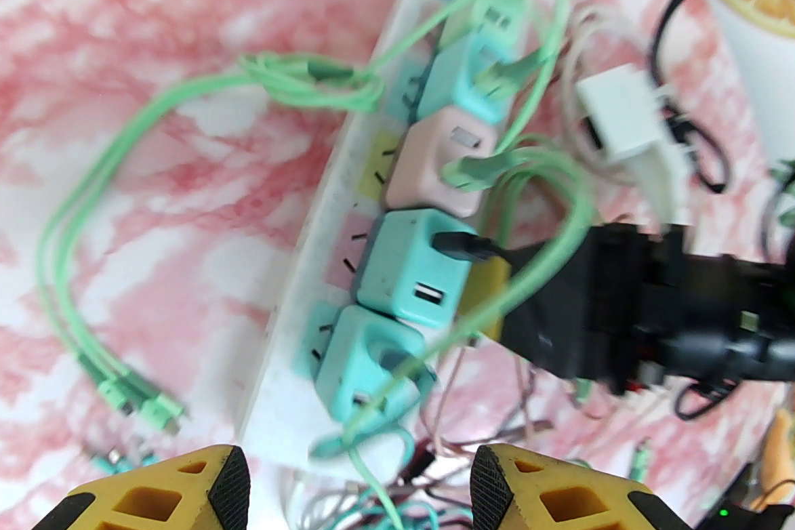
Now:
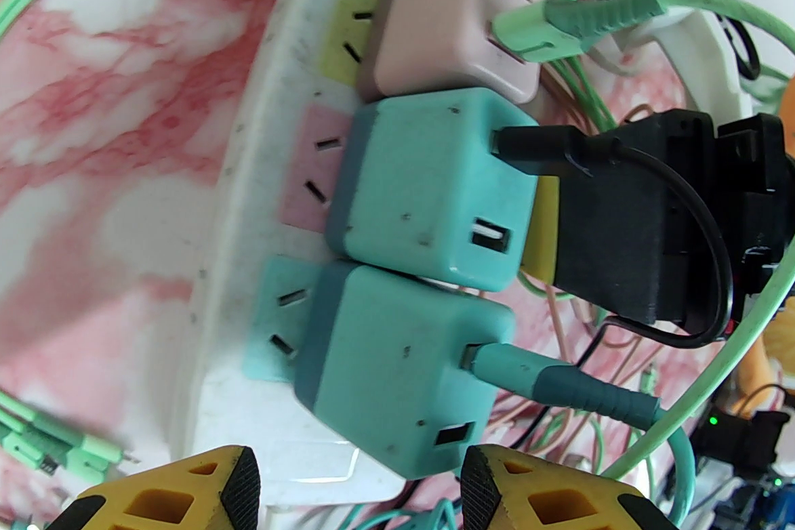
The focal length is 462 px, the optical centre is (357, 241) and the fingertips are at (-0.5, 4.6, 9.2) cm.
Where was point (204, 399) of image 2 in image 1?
[264, 383]
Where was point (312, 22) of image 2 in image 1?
[354, 158]
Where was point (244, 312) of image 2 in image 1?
[297, 332]
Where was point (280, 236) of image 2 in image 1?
[324, 290]
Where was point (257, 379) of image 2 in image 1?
[299, 375]
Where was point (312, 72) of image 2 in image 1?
[352, 191]
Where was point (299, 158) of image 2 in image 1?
[340, 244]
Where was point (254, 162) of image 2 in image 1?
[312, 244]
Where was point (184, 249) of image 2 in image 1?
[255, 284]
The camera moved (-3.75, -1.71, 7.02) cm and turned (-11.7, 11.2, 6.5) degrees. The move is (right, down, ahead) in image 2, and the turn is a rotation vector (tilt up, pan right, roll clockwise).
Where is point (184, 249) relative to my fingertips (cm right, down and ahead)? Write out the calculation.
Match in image 1: (255, 284)
Lens distortion: small
Without the rotation = (255, 284) rotated by (11.7, -11.2, -6.5) degrees = (155, 206)
Disparity in y = 206 - 249 = -43 px
Pixels from centre = 206 - 241 = -35 px
Depth = (focal length × move down - pixels from centre × move ahead) / disparity = (462 × (-1.71) - (-35) × 7.02) / (-43) = (-790.02 - (-245.7)) / (-43) = -544.32 / (-43) = 12.7 cm
Right of the camera ≈ -5.0 cm
Down from the camera ≈ 0.2 cm
Offset = (right, down, depth) - fingertips = (-5.0, 0.2, 12.7) - (-0.5, 4.6, 9.2) = (-4.5, -4.4, 3.5) cm
Between the fingers? no
